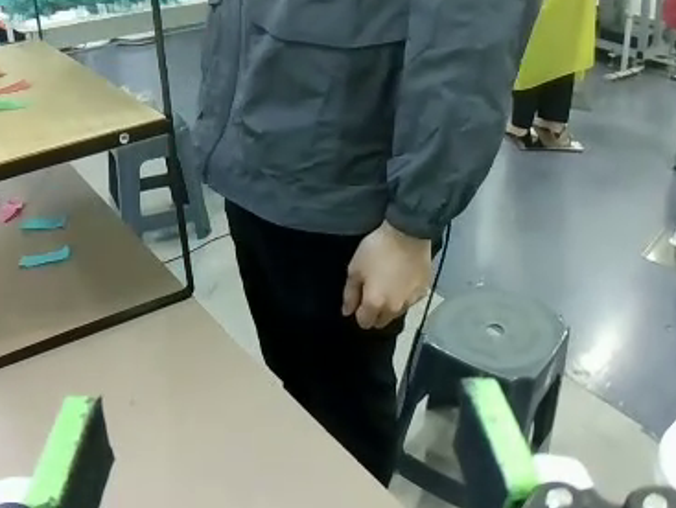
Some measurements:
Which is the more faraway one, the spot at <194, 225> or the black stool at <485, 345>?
The spot at <194, 225>.

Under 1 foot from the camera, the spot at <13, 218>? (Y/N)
N.

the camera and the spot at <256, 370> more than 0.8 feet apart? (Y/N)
Y.

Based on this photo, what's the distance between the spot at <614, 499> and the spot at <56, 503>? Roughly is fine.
5 feet.

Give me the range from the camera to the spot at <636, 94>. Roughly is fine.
13 feet.

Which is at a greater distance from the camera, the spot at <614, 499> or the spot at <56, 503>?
The spot at <614, 499>.

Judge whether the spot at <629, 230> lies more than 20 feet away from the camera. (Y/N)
N.

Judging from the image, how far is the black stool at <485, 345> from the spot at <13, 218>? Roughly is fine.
3 feet.

